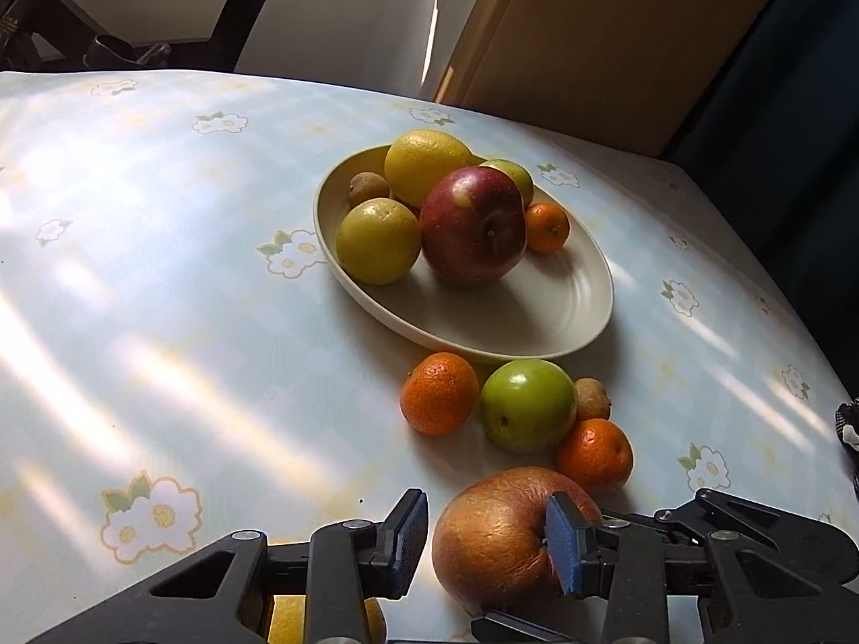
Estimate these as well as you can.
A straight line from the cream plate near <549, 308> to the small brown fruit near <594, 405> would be 8.7 cm long.
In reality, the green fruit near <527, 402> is 4.5 cm wide.
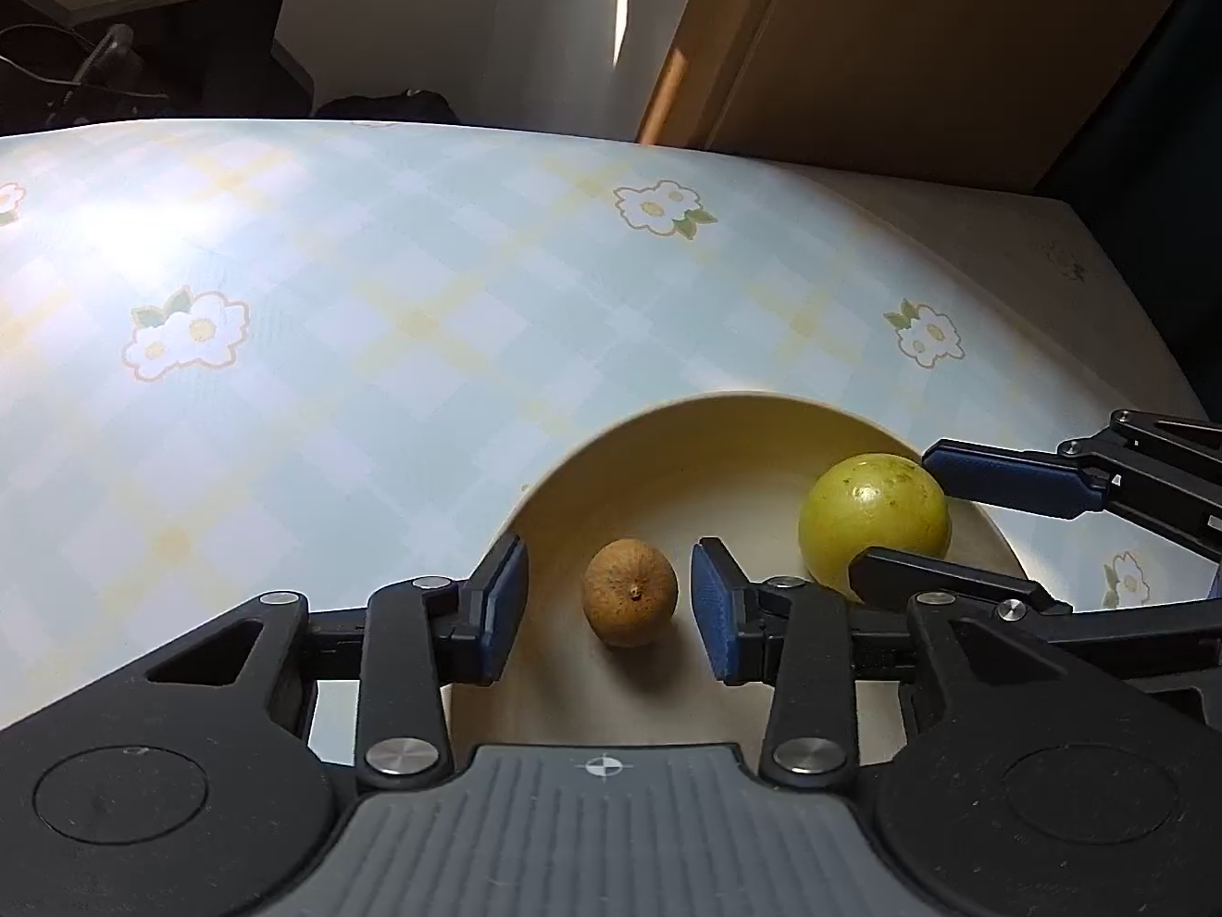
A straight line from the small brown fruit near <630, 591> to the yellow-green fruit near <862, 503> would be 7.2 cm long.
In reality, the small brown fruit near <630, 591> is 2.4 cm wide.
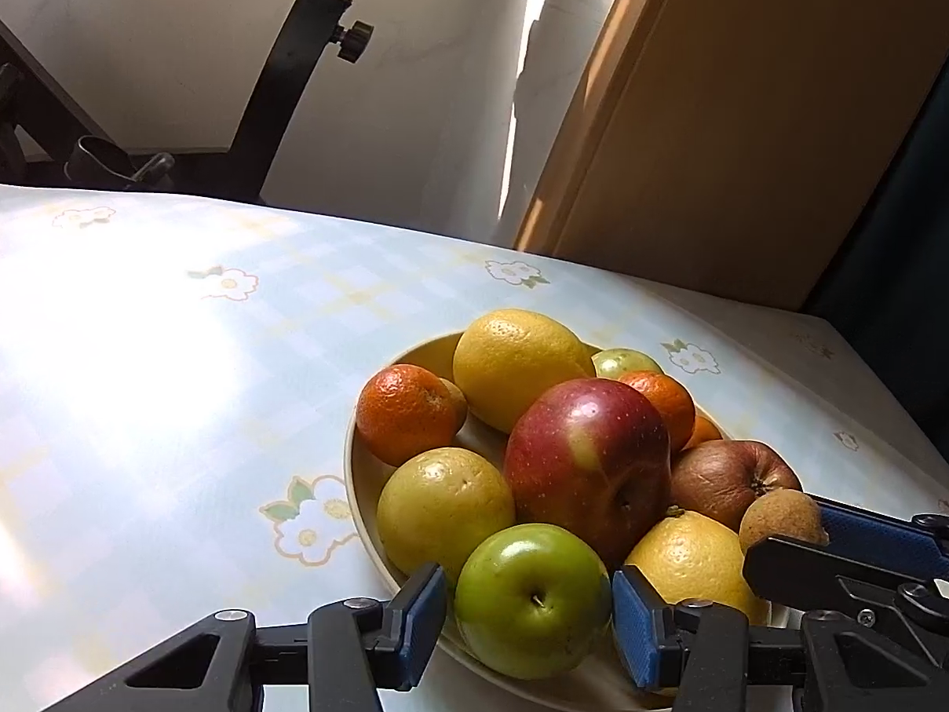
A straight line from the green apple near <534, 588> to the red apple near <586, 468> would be 5.7 cm long.
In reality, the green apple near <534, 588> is 3.8 cm wide.
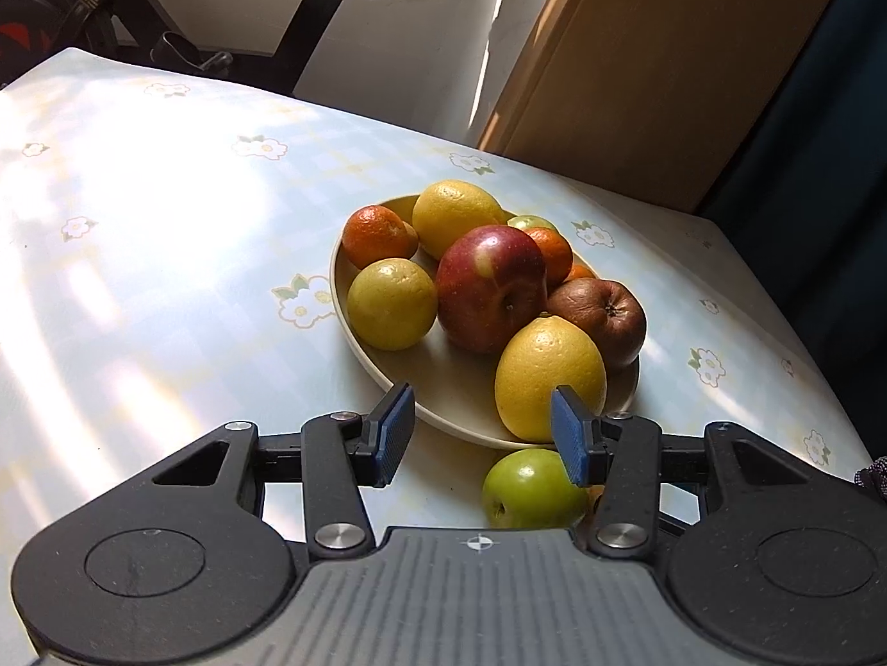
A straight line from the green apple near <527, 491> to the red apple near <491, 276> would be 10.3 cm long.
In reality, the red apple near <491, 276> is 5.7 cm wide.
